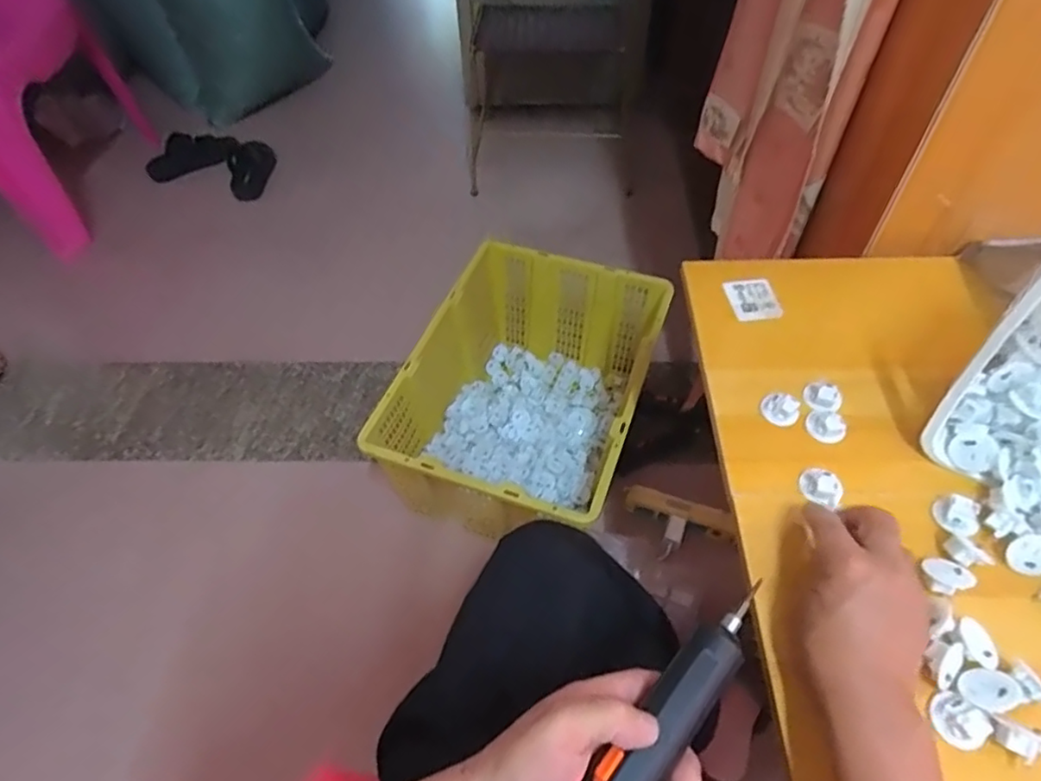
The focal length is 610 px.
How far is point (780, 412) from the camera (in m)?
0.542
